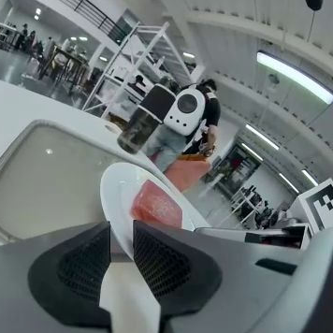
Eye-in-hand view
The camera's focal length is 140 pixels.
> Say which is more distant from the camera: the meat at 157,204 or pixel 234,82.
The farther one is pixel 234,82.
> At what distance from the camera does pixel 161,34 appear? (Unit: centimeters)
Its depth is about 128.9 centimeters.
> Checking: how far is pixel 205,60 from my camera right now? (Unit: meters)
Maybe 2.754 meters.
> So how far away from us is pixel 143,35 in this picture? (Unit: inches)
Looks like 60.0 inches.
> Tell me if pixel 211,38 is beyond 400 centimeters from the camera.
no
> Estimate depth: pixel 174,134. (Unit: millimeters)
The depth is 1385 millimeters.
